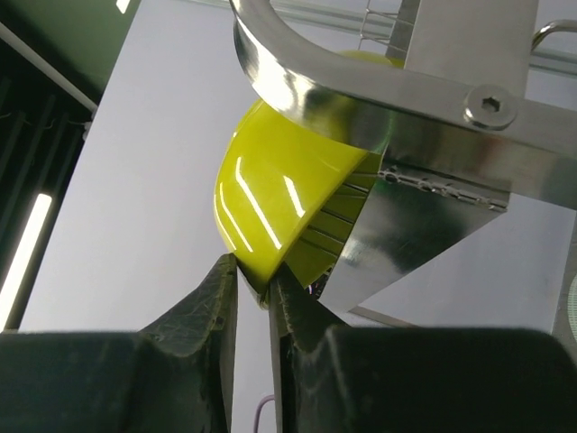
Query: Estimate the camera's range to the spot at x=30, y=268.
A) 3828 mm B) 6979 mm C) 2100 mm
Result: C)
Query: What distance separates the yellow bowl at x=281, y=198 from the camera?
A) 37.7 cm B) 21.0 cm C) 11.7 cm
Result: C)
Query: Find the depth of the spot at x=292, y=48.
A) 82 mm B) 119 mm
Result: A)
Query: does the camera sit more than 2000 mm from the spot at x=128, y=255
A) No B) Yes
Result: A)
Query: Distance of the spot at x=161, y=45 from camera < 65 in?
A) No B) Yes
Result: B)
